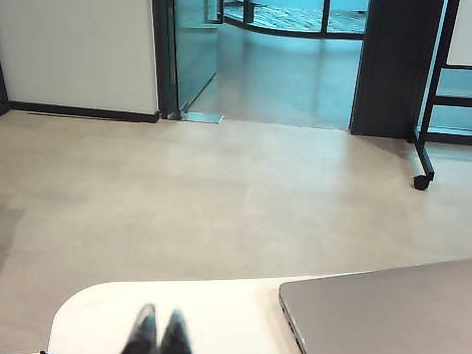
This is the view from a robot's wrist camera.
Question: Where does the silver Dell laptop sit laterally compared with the fingertips? No need to be exact. Reply in plain English.
Answer: It's 0.19 metres to the right.

Question: Does the TCP fall short of the silver Dell laptop after 0.1 metres along its heading?
Answer: Yes

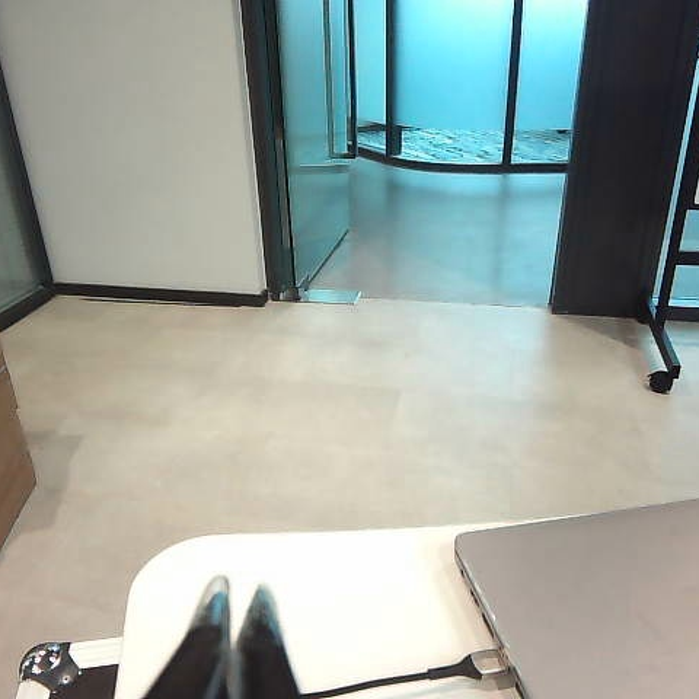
Question: Where does the silver laptop sit laterally compared with the fingertips? No need to be exact. Reply in plain English.
Answer: It's 0.19 metres to the right.

Question: Does the TCP fall short of the silver laptop after 0.1 metres along its heading?
Answer: Yes

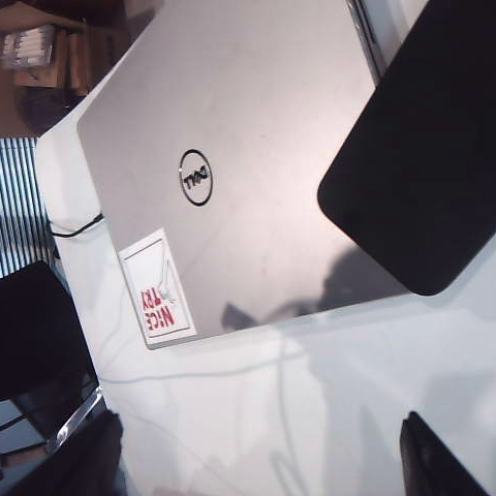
Question: Where does the silver laptop sit laterally compared with the fingertips? No need to be exact. Reply in plain English.
Answer: It's 0.06 metres to the left.

Question: Does the TCP fall short of the silver laptop after 0.17 metres along its heading?
Answer: Yes

